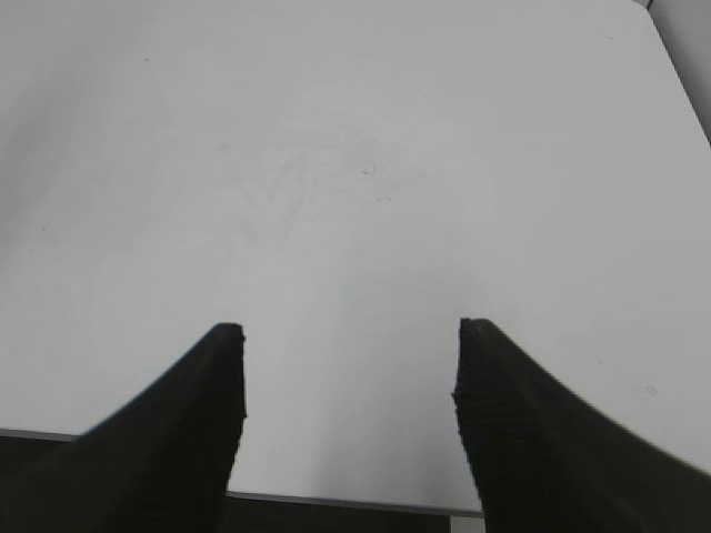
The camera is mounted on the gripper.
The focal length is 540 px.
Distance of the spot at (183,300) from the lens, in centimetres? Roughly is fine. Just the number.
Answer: 40
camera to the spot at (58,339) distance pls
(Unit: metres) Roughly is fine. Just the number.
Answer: 0.38
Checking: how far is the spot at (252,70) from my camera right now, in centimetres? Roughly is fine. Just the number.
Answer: 56
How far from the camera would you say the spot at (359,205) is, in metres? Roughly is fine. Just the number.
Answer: 0.46
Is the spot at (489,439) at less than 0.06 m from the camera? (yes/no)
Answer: No
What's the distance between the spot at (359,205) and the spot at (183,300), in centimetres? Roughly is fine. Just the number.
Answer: 16
